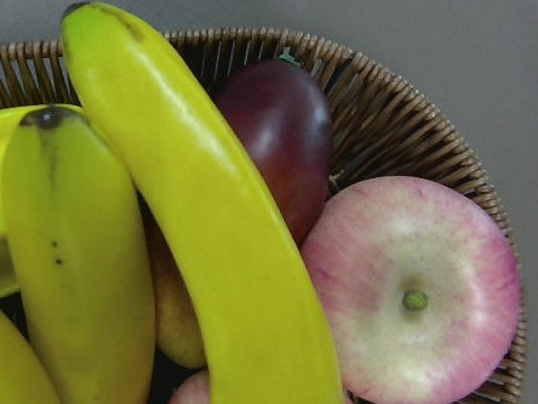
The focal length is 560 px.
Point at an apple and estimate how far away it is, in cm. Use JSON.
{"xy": [412, 267], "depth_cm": 19.0}
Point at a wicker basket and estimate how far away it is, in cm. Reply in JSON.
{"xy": [390, 131], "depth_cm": 25.0}
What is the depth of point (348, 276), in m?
0.192
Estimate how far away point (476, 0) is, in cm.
29.8
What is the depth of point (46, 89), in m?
0.234
